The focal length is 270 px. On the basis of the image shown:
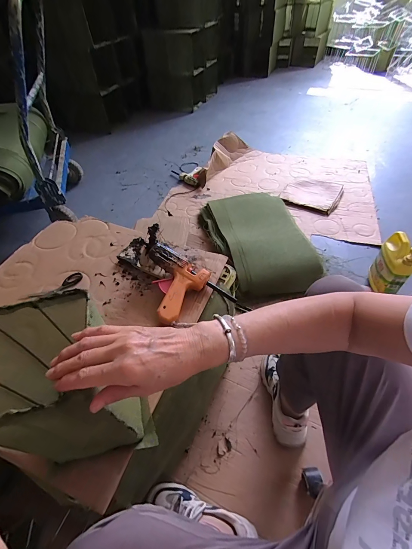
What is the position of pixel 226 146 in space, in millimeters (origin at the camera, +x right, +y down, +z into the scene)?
(130, -812, 1730)

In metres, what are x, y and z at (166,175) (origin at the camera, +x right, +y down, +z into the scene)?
(-0.247, -0.618, 1.692)

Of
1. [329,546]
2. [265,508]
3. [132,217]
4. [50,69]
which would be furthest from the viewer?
[50,69]

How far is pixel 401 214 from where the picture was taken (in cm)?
129.4

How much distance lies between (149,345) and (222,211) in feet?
3.506

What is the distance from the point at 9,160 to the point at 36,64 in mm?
592

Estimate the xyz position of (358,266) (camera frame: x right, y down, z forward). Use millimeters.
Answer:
(619, -31, 1110)

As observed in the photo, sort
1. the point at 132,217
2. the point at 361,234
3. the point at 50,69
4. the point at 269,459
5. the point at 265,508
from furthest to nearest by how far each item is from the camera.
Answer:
the point at 50,69 → the point at 132,217 → the point at 361,234 → the point at 269,459 → the point at 265,508

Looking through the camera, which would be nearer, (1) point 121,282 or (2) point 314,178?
(1) point 121,282

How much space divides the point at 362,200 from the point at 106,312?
1387mm

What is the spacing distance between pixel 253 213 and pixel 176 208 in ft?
1.369

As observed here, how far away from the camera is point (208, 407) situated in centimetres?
79.5

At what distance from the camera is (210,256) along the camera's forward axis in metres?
0.724

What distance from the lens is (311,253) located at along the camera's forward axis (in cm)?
111.8

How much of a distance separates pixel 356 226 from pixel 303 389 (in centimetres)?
98.6

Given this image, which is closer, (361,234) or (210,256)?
(210,256)

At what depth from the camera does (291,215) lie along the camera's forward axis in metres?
1.326

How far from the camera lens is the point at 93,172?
1.727 meters

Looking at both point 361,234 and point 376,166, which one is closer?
point 361,234

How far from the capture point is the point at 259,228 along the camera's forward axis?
118.2 centimetres

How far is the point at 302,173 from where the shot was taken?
160.1cm

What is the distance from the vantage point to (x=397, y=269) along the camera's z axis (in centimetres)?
89.0

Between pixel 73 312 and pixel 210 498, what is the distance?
595 mm
